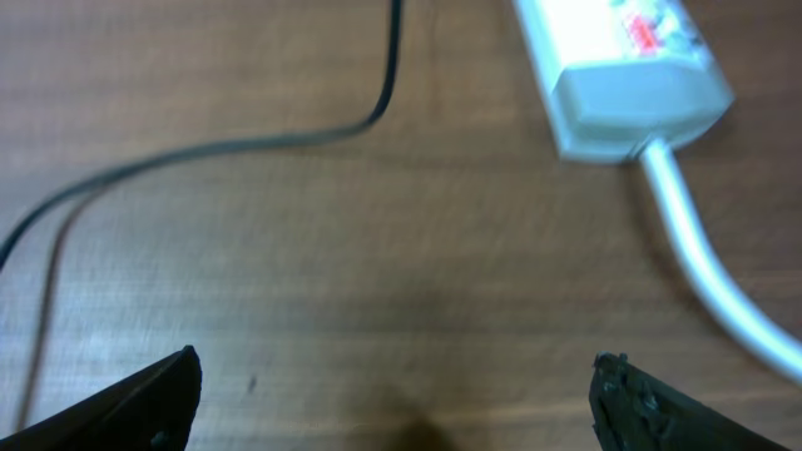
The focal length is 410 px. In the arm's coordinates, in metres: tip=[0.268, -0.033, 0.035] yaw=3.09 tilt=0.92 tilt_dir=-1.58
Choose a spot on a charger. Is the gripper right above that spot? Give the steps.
Charger: at (635, 92)
Spot straight below the gripper: (404, 394)
Error right in the picture ≈ 0.092 m
Error up in the picture ≈ 0.107 m
Picture right, in the arm's axes = (cos(yaw), sin(yaw)) = (cos(3.09), sin(3.09)) = (-0.999, 0.052)
Picture up, in the arm's axes = (-sin(yaw), cos(yaw)) = (-0.052, -0.999)
Move = error right × picture right + error up × picture up = 0.092 × (-0.999, 0.052) + 0.107 × (-0.052, -0.999) = (-0.097, -0.102) m
Goal = tip + move = (0.268, -0.033) + (-0.097, -0.102) = (0.171, -0.135) m
Length of the move = √((-0.097)² + (-0.102)²) = 0.141 m
Lined up (within 0.02 m)? 0.141 ≥ 0.02, so no
